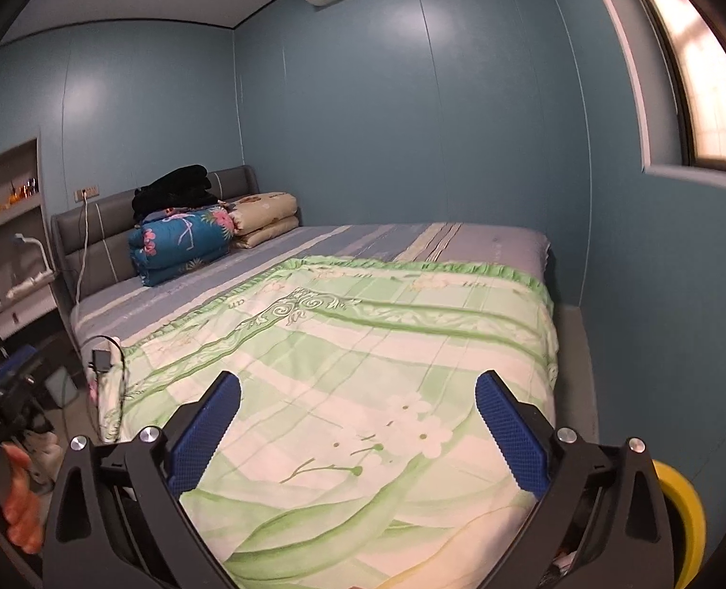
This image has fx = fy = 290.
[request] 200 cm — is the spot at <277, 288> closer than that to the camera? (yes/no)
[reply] yes
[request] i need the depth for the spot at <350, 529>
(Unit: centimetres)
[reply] 22.6 cm
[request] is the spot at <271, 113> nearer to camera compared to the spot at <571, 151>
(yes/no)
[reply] no
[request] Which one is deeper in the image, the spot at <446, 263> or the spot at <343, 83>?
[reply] the spot at <343, 83>
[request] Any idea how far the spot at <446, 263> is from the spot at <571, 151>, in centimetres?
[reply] 107.0 cm
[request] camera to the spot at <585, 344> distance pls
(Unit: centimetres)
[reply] 112.9 cm
